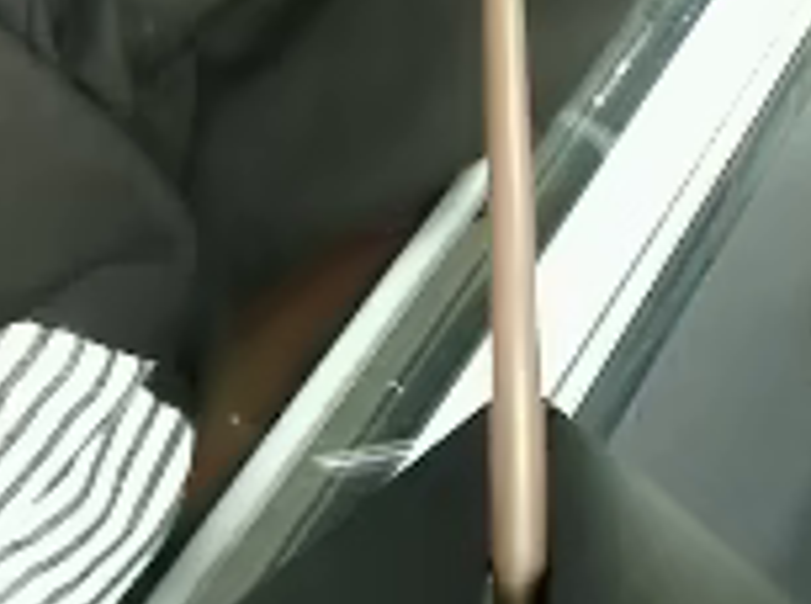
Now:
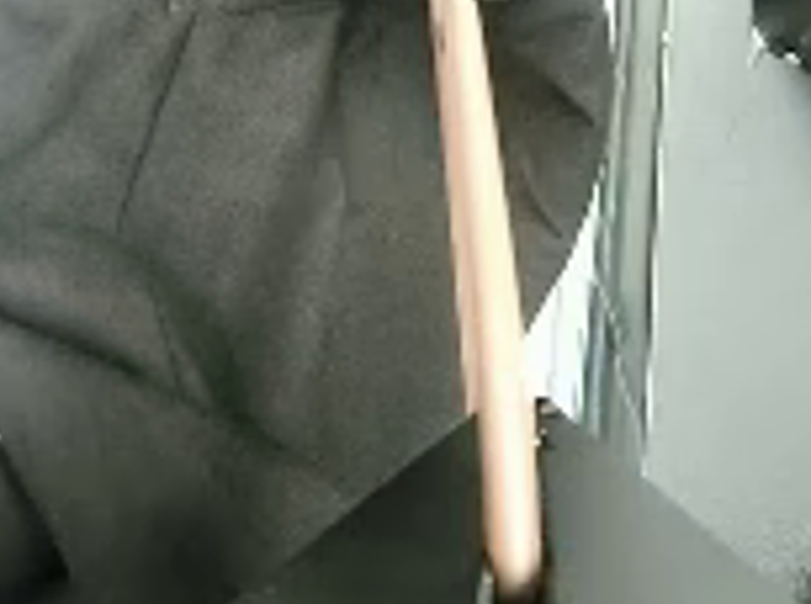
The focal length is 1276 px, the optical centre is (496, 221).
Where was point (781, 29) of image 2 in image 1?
out of view
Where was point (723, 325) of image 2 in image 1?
out of view
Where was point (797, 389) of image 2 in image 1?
out of view
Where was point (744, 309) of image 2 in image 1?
out of view
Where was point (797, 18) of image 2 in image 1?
out of view
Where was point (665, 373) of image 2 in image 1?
out of view
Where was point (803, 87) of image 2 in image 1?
out of view
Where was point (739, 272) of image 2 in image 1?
out of view
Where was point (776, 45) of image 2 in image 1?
out of view
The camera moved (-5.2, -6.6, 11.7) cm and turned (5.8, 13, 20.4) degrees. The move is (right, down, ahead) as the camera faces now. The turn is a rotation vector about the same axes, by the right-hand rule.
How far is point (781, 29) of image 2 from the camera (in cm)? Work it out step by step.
In image 1: out of view, so can't triangulate
Depth ≈ 52.5 cm
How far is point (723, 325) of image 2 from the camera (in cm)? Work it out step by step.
In image 1: out of view, so can't triangulate
Depth ≈ 41.5 cm
